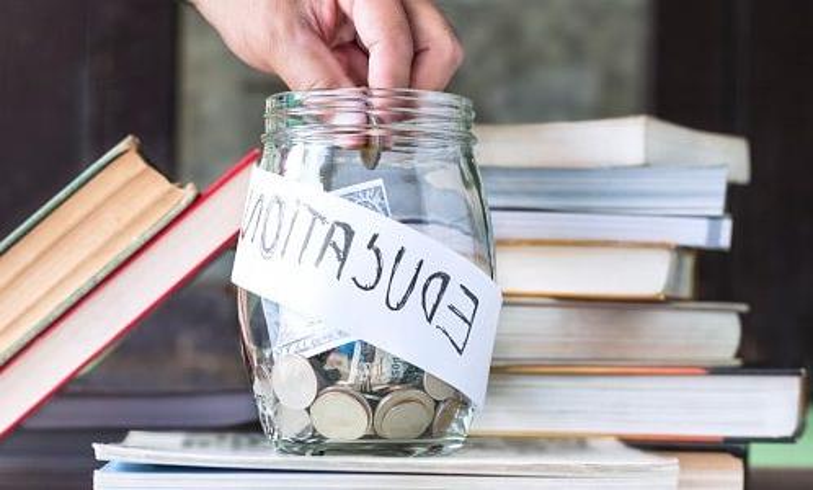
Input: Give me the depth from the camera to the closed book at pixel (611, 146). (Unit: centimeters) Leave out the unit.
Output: 104.4
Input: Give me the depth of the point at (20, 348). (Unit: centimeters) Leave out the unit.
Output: 93.8
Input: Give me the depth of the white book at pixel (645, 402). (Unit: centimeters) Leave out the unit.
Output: 97.9
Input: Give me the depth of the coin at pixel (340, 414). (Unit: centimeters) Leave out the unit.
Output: 87.9
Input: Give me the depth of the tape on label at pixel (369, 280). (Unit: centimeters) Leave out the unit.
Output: 87.8
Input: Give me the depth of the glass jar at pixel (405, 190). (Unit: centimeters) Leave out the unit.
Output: 90.2
